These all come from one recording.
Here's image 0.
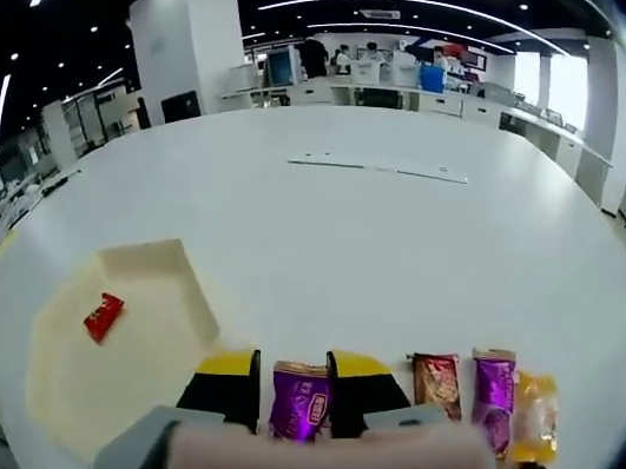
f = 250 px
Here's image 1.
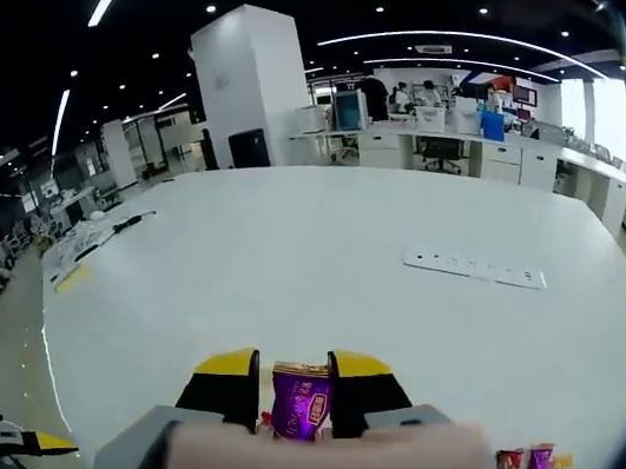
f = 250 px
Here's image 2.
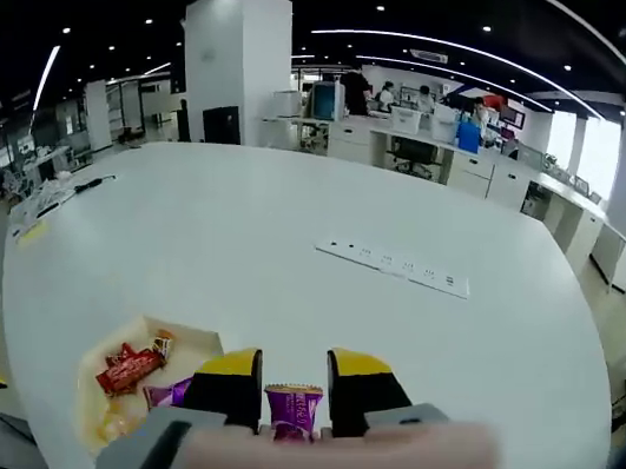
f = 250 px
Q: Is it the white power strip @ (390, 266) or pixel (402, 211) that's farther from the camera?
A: Pixel (402, 211)
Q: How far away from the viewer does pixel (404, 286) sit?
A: Roughly 38.1 centimeters
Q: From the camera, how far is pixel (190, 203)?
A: Roughly 59.5 centimeters
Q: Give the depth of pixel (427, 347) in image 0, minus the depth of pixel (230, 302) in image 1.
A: -24.7 centimeters
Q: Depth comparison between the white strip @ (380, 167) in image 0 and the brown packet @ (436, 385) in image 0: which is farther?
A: The white strip
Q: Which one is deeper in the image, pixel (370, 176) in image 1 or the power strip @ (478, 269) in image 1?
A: Pixel (370, 176) in image 1
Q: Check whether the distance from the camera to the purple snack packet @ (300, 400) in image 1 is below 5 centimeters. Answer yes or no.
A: No
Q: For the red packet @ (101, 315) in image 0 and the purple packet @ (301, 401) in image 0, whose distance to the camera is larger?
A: The red packet
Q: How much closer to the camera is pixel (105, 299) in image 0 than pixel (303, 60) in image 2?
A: 591.0 centimeters
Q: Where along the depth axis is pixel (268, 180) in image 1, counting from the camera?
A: Roughly 101.8 centimeters
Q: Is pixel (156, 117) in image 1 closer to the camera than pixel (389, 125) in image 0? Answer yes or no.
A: No
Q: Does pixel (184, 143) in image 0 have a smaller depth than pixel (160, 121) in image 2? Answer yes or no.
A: Yes
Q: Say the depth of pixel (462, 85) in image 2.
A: Roughly 558.2 centimeters
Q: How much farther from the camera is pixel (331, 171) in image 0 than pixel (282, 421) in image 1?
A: 26.4 centimeters
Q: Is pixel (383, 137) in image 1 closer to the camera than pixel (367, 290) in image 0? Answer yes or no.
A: No
